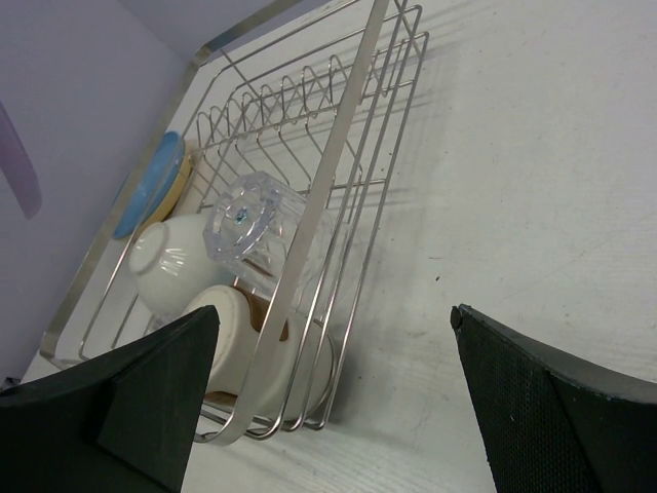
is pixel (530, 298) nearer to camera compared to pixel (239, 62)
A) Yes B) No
A
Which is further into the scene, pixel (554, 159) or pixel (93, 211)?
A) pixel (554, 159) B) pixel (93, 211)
B
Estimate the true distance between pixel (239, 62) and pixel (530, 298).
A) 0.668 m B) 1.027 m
A
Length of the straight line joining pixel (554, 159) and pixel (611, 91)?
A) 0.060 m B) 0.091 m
A
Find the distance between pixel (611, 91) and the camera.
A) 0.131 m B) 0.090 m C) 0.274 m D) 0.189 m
C
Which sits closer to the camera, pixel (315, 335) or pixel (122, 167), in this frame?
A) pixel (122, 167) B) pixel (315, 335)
B
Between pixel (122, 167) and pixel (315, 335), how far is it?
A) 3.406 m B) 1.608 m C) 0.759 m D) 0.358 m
C
